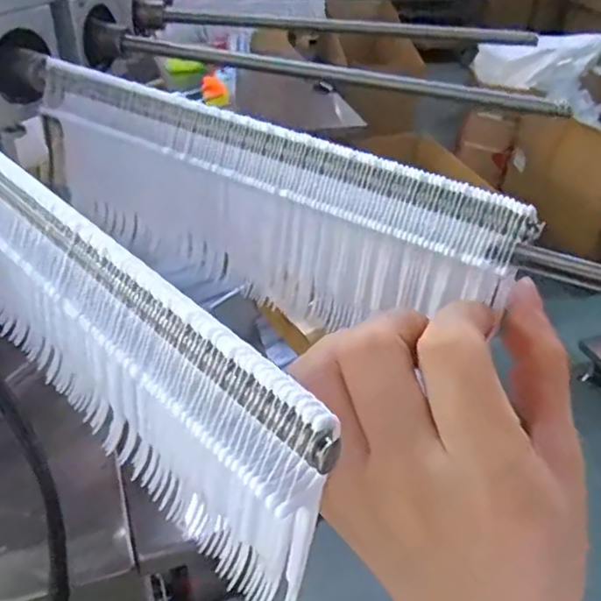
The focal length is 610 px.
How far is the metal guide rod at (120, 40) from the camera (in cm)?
28.8
